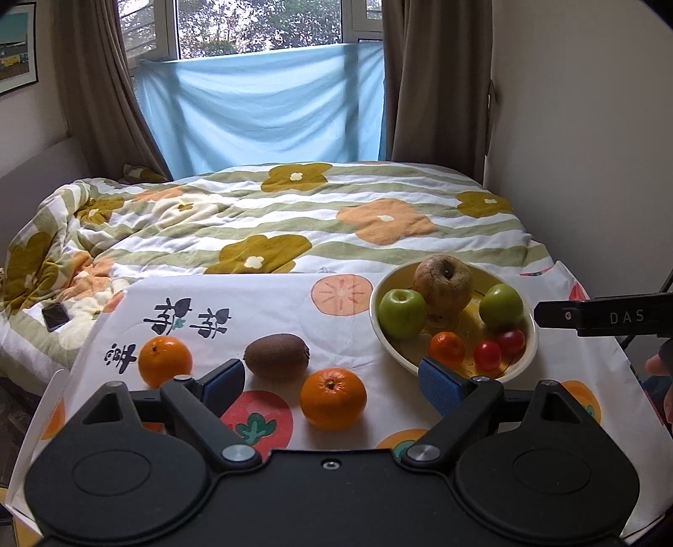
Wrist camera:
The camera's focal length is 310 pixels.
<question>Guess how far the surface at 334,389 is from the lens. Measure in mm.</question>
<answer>255 millimeters</answer>
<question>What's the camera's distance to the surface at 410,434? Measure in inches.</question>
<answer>10.3 inches</answer>
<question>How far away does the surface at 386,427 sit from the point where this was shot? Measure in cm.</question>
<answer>26.8 centimeters</answer>
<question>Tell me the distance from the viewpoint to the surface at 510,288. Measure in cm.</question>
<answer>32.4 centimeters</answer>
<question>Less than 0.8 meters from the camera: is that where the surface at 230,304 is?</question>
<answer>Yes</answer>
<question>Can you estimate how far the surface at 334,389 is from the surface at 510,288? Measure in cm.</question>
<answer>23.4 centimeters</answer>
